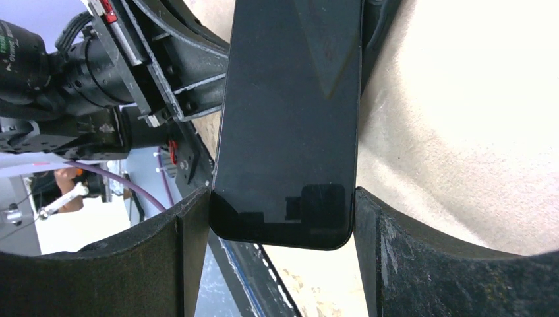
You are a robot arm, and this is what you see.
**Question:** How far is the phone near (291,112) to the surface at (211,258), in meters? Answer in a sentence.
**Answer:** The 3D distance between the phone near (291,112) and the surface at (211,258) comes to 0.326m.

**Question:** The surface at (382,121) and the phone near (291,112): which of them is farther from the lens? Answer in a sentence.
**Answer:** Between the surface at (382,121) and the phone near (291,112), the greater distance from the camera belongs to the surface at (382,121).

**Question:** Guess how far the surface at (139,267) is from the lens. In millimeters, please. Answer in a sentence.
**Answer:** From the viewpoint of this photo, the surface at (139,267) is 72mm away.

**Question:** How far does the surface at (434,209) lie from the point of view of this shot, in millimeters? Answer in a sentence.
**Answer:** The distance from the camera to the surface at (434,209) is 153mm.

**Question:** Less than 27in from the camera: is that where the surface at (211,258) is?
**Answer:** Yes

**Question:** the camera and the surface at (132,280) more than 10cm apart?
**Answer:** No

